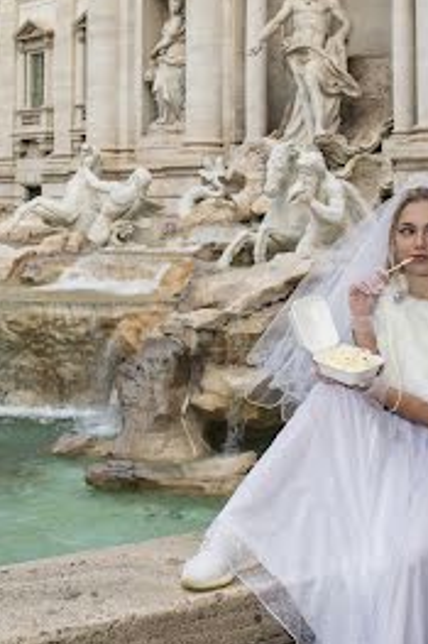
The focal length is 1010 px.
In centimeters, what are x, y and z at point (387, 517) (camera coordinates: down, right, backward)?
(48, 44, -261)

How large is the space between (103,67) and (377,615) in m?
19.9

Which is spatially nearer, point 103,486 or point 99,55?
point 103,486

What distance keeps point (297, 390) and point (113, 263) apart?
33.0ft

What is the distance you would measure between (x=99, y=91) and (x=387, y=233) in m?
19.3

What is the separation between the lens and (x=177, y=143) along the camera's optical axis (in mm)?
20226

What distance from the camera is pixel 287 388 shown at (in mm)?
3223

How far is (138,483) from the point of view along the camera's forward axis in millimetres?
8163

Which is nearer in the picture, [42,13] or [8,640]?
[8,640]

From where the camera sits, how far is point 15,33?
25956 mm

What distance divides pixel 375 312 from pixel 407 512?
55cm

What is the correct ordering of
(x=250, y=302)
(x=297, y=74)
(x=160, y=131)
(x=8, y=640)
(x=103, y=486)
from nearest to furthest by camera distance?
(x=8, y=640) → (x=103, y=486) → (x=250, y=302) → (x=297, y=74) → (x=160, y=131)

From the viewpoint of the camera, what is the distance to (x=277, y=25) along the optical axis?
58.8 ft

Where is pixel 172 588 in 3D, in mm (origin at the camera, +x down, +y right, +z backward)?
(643, -97, -2615)

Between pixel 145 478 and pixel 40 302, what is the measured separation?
13.0 ft

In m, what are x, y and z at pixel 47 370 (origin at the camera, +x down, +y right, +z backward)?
(0.50, -1.78, -11.27)

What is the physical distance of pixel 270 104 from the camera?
1896cm

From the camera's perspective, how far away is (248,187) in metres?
16.8

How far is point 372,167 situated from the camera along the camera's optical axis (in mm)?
17019

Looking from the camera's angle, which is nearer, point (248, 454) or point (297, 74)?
point (248, 454)

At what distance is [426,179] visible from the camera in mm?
2871

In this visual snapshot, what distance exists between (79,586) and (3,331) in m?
9.23

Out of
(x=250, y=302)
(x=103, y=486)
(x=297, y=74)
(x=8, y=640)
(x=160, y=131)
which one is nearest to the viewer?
(x=8, y=640)
